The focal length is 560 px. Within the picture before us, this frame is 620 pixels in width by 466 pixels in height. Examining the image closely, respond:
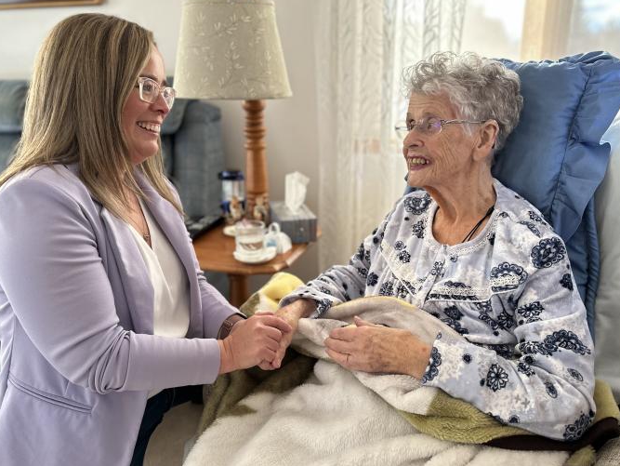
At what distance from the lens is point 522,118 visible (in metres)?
1.28

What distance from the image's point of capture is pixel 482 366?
1007 mm

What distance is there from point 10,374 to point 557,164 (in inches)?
46.7

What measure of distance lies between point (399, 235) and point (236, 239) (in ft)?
2.03

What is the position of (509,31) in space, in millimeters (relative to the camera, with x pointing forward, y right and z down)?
(1911, 675, -682)

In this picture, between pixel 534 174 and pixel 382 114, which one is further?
pixel 382 114

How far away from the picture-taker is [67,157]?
1.01 m

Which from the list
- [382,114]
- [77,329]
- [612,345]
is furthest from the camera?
[382,114]

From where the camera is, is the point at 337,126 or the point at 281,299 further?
the point at 337,126

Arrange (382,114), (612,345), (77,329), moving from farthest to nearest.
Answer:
(382,114), (612,345), (77,329)

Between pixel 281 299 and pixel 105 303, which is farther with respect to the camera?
pixel 281 299

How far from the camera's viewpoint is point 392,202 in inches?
82.2

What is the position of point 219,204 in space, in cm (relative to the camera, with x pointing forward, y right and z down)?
(233, -38, -12)

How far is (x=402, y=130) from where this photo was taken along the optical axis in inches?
53.3

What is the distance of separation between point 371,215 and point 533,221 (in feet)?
3.24

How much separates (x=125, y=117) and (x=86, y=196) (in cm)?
17

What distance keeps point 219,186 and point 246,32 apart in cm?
85

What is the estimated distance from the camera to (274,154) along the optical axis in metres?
2.42

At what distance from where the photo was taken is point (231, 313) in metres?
1.30

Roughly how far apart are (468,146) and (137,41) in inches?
27.7

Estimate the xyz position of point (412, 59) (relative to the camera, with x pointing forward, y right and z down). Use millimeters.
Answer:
(1924, 348, -589)

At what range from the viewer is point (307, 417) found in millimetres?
1086

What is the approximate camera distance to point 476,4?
193 cm
